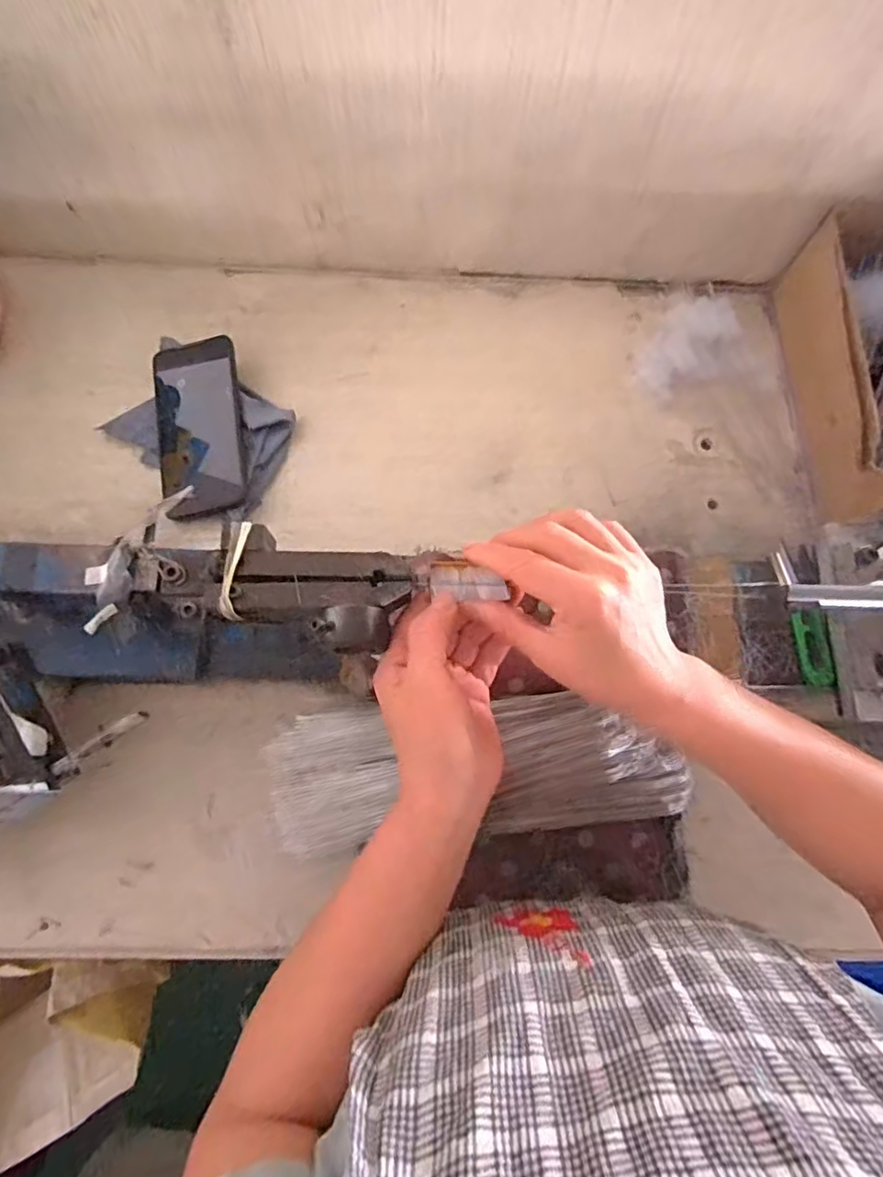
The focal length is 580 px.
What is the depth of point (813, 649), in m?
0.441
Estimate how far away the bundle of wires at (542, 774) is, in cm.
44.6
